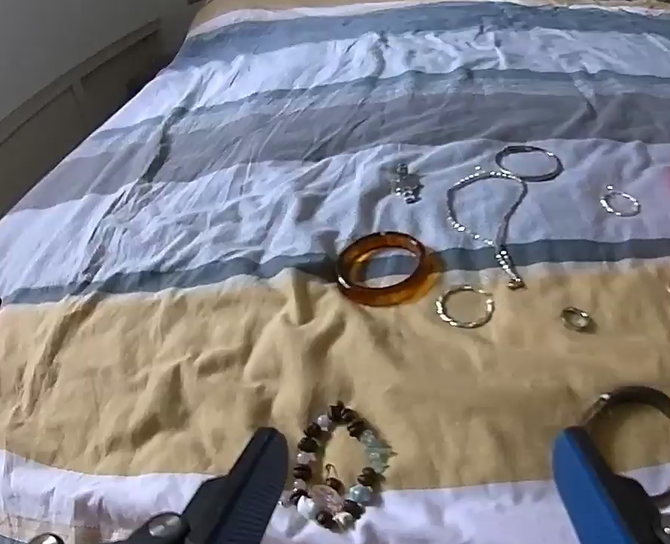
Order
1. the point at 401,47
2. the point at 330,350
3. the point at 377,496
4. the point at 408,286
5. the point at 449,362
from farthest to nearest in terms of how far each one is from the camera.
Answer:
the point at 401,47, the point at 408,286, the point at 330,350, the point at 449,362, the point at 377,496

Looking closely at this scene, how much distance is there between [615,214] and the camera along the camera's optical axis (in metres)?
0.36

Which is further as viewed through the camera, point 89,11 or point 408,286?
point 89,11

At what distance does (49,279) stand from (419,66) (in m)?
0.63

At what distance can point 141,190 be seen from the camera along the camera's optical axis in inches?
22.14

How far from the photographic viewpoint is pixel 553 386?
24.5cm

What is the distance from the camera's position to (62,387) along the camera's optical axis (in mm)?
351

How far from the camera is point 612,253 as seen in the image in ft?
1.05

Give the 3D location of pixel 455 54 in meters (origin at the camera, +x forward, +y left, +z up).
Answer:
(0.745, -0.199, 0.397)

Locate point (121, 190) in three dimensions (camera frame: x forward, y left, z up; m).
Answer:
(0.577, 0.296, 0.114)

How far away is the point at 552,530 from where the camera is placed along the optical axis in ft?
0.61

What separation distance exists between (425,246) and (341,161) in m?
0.18

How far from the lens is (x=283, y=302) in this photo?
1.159 feet

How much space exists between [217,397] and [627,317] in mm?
293

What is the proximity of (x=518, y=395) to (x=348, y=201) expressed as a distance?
25.6 centimetres

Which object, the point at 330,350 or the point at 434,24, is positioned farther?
the point at 434,24

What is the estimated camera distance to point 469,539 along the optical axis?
19.7cm

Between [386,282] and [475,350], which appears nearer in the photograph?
[475,350]

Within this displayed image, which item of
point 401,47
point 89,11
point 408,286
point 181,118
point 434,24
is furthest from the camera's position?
point 89,11

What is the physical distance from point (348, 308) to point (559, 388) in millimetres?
156

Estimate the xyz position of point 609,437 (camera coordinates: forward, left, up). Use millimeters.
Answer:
(217, -156, -95)

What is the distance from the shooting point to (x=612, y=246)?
1.074ft

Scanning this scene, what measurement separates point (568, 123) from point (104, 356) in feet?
1.84
